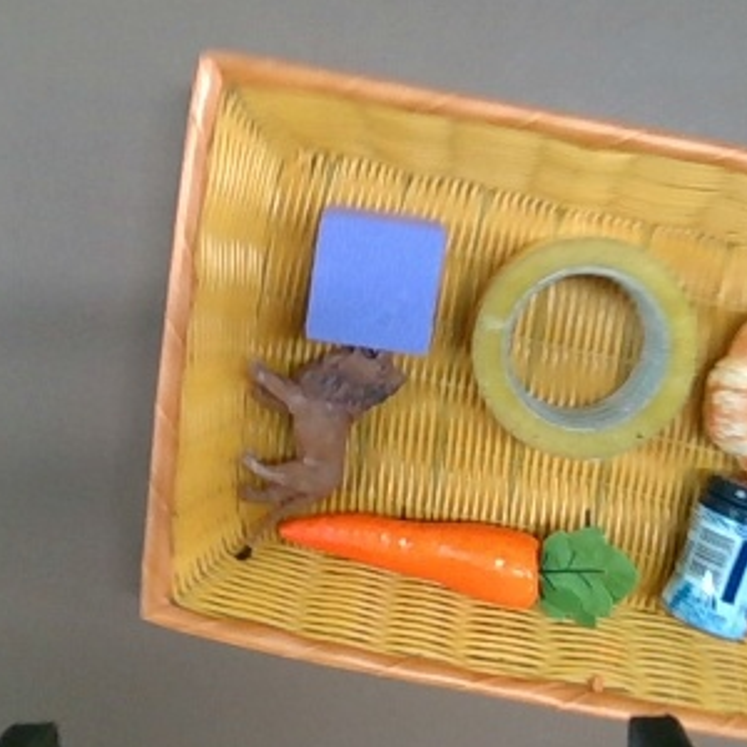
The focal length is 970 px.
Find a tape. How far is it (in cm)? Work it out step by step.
Pixel: (601, 429)
Opposite edges: (471, 348), (695, 348)
Apparent size = 695 - 471 = 224 px
True size ~ 11.3 cm
Depth = focal length * true size / apparent size = 970 * 11.3 / 224 = 48.9 cm
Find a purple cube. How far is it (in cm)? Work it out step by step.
Pixel: (374, 265)
Opposite edges: (366, 348), (385, 215)
Apparent size = sqrt((385 - 366)**2 + (348 - 215)**2) = 134 px
True size ~ 6.2 cm
Depth = focal length * true size / apparent size = 970 * 6.2 / 134 = 44.9 cm
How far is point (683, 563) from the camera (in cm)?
50.9
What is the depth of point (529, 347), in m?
0.516
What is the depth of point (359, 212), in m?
0.458
